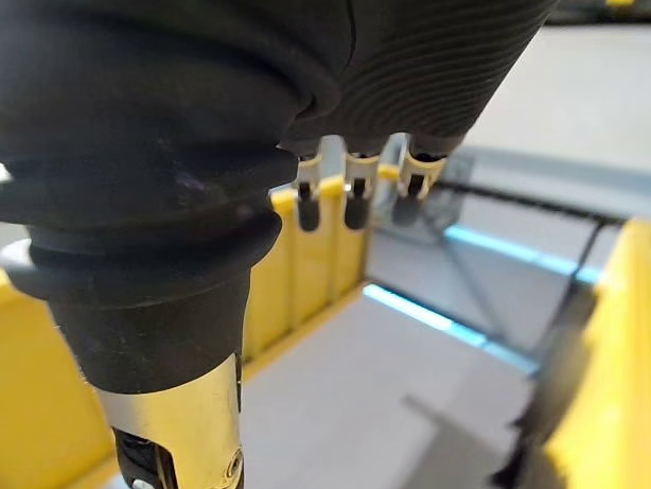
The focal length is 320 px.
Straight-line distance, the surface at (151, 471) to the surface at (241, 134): 9cm.
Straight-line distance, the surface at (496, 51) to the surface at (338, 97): 3cm.
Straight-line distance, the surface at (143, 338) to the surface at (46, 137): 4cm.
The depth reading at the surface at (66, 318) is 7cm.
